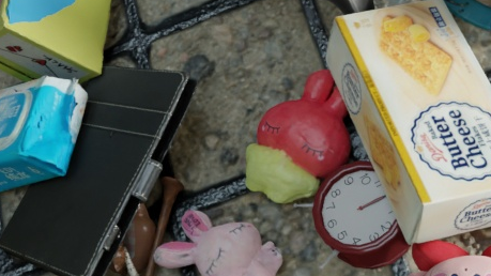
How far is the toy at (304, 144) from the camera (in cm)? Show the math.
Edges: (341, 95), (248, 188)
Real size ≈ 11.7 cm
Apparent size = √((341 - 248)² + (188 - 95)²) = 132 px
Focal length ≈ 980 px
Depth = focal length × real size / apparent size = 980 × 11.7 / 132 = 86.9 cm
